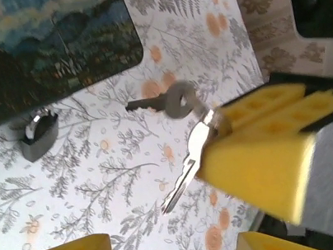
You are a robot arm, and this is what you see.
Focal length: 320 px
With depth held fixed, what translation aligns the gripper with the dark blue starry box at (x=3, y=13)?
Left: 3.5 in, then up: 2.1 in.
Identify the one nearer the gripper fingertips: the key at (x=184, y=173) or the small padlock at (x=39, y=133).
The key.
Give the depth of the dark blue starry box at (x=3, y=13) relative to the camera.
6.6 in.
